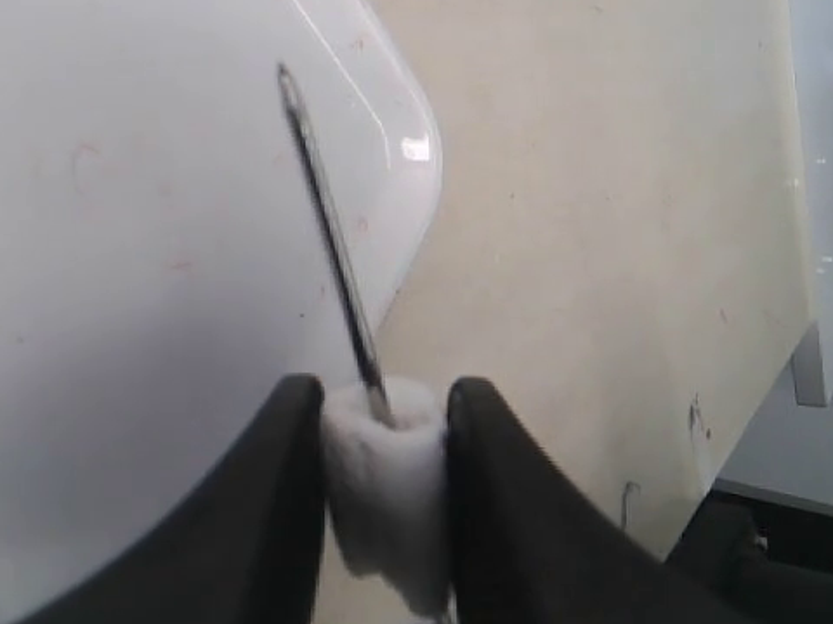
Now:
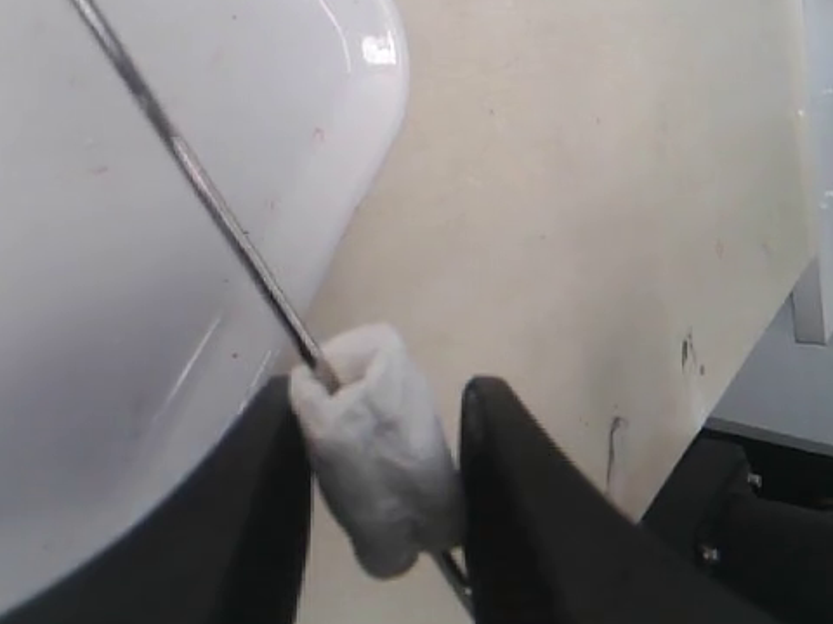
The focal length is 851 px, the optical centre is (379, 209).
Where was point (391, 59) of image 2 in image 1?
[426, 156]
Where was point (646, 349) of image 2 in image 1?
[655, 414]
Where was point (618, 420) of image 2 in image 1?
[630, 484]
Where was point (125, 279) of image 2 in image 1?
[205, 361]
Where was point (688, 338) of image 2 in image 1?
[694, 404]
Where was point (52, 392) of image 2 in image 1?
[146, 464]
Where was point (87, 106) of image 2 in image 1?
[177, 210]
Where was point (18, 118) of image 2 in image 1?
[123, 224]
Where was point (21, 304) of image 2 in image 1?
[123, 385]
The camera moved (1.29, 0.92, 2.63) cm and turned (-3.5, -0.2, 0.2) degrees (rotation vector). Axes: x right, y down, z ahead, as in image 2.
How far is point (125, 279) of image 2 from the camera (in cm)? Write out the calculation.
In image 1: (205, 361)
Lens distortion: small
With the camera's turn undone = (205, 361) rotated by (3.5, 0.2, -0.2) degrees = (210, 308)
Shift in x = 210 - 125 = 85 px
Pixels from centre = 210 - 379 = -169 px
Depth = (focal length * move right - pixels from centre * move ahead) / shift = (851 * 1.29 - (-169) * 2.63) / 85 = (1097.79 - (-444.47)) / 85 = 1542.26 / 85 = 18.1 cm
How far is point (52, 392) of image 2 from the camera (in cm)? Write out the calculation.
In image 1: (146, 464)
Lens distortion: small
With the camera's turn undone = (146, 464) rotated by (3.5, 0.2, -0.2) degrees = (154, 409)
Shift in x = 154 - 52 = 102 px
Pixels from centre = 154 - 379 = -225 px
Depth = (focal length * move right - pixels from centre * move ahead) / shift = (851 * 1.29 - (-225) * 2.63) / 102 = (1097.79 - (-591.75)) / 102 = 1689.54 / 102 = 16.6 cm
